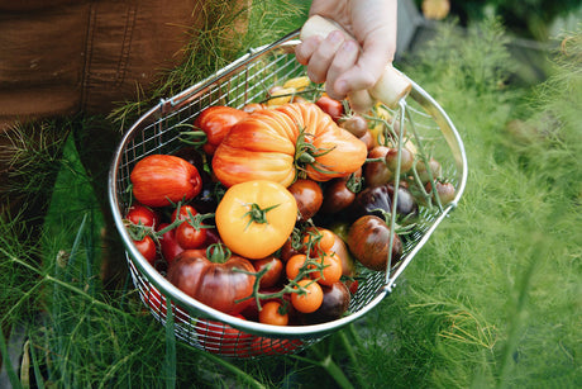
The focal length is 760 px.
What's the distance to the small red tomato at x=165, y=180 from the camera position? Tell me briefly.
In this image, the depth of the small red tomato at x=165, y=180 is roughly 693mm.
does the cherry tomato at x=373, y=242 exceed 1000mm in distance from the camera
(Y/N)
N
Give me the range from the camera to point x=382, y=25. Tell me briefly.
The camera is separated from point x=382, y=25 by 662mm.
Find the depth of the large orange heirloom tomato at x=287, y=147. Tell me briefly.
The depth of the large orange heirloom tomato at x=287, y=147 is 702mm.
What is the distance between the camera and the yellow tomato at x=256, y=218? Tell me briefly.
Relative to the camera, the yellow tomato at x=256, y=218 sits at a depth of 652mm.
distance camera the red tomato at x=214, y=278
Tell me briefly.
In this image, the depth of the red tomato at x=214, y=278 is roughly 628mm.
